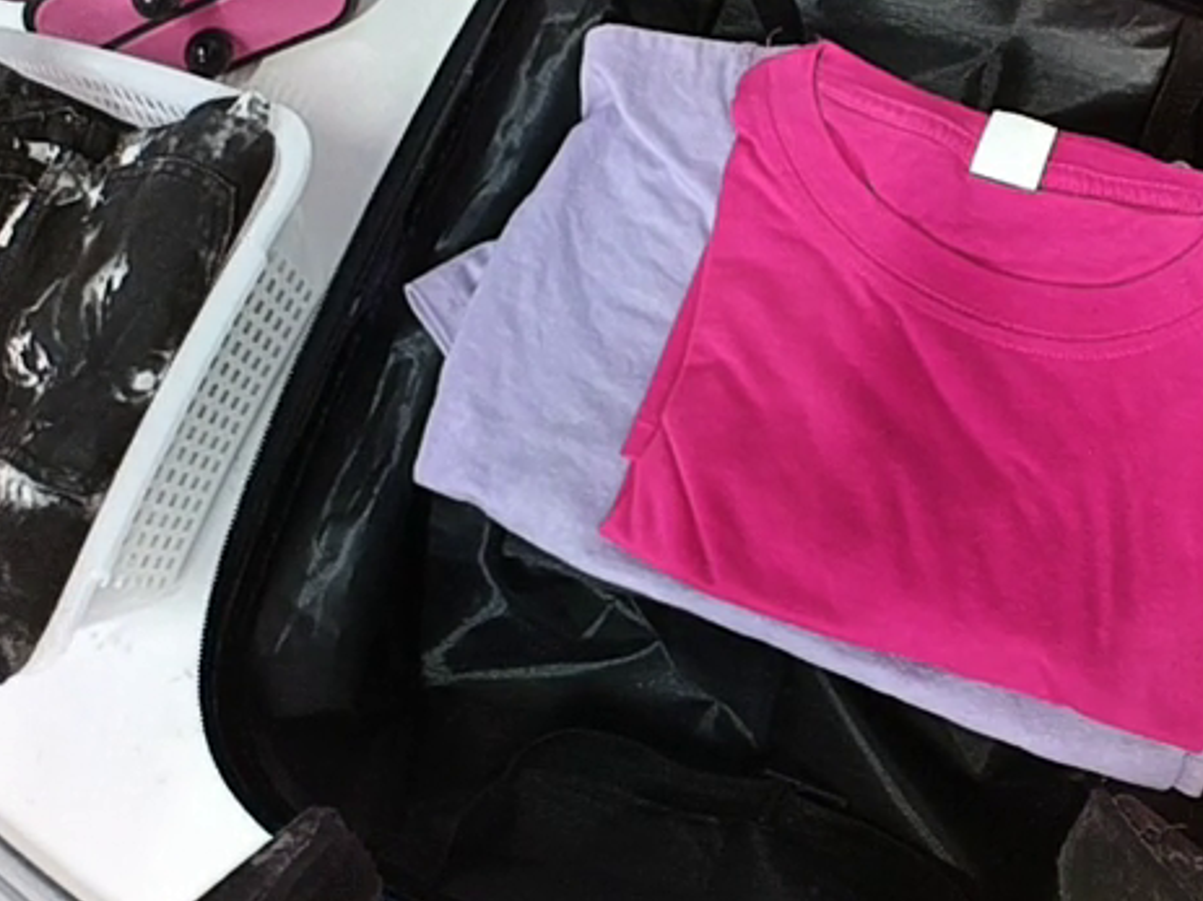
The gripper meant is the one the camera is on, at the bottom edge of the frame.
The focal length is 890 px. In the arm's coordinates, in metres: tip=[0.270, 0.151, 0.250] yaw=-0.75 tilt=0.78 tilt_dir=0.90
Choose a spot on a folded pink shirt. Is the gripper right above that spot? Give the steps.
Folded pink shirt: at (1022, 414)
Going straight down, the gripper lands at: (774, 751)
Error right in the image ≈ 0.084 m
Error up in the image ≈ 0.106 m
Image right, in the arm's axes = (cos(yaw), sin(yaw)) = (cos(-0.75), sin(-0.75)) = (0.732, -0.682)
Image up, in the arm's axes = (-sin(yaw), cos(yaw)) = (0.682, 0.732)
Move = error right × image right + error up × image up = 0.084 × (0.732, -0.682) + 0.106 × (0.682, 0.732) = (0.134, 0.020) m
New position = tip + move = (0.270, 0.151) + (0.134, 0.020) = (0.404, 0.171) m
Distance to move = √(0.134² + 0.020²) = 0.135 m
Lined up (within 0.02 m)? 0.135 ≥ 0.02, so no
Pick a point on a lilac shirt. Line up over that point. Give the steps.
Lilac shirt: at (554, 336)
Going straight down, the gripper lands at: (774, 751)
Error right in the image ≈ -0.073 m
Error up in the image ≈ 0.148 m
Image right, in the arm's axes = (cos(yaw), sin(yaw)) = (cos(-0.75), sin(-0.75)) = (0.732, -0.682)
Image up, in the arm's axes = (-sin(yaw), cos(yaw)) = (0.682, 0.732)
Move = error right × image right + error up × image up = -0.073 × (0.732, -0.682) + 0.148 × (0.682, 0.732) = (0.048, 0.158) m
New position = tip + move = (0.270, 0.151) + (0.048, 0.158) = (0.318, 0.309) m
Distance to move = √(0.048² + 0.158²) = 0.165 m
Lined up before the move (within 0.02 m)? 0.165 ≥ 0.02, so no
